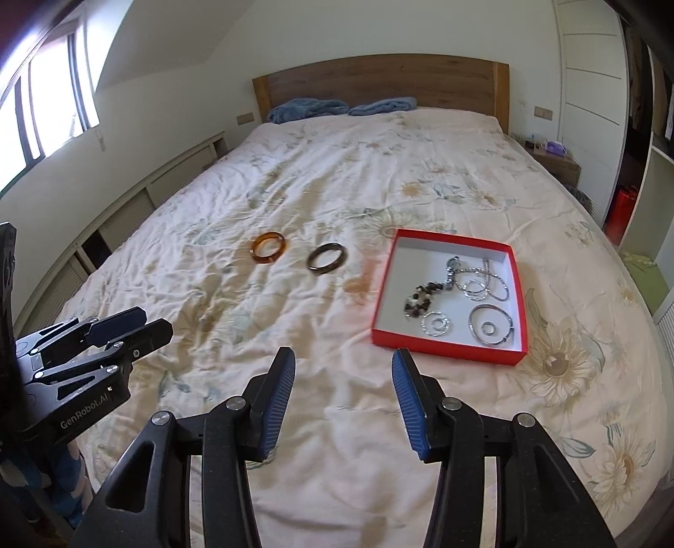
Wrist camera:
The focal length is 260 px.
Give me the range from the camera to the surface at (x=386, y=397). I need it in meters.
0.282 meters
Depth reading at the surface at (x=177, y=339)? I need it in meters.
0.363 meters
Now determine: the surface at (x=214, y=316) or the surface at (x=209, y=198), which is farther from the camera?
the surface at (x=209, y=198)
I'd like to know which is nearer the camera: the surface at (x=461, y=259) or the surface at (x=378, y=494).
the surface at (x=378, y=494)
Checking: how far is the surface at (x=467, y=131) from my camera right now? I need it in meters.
1.042 meters
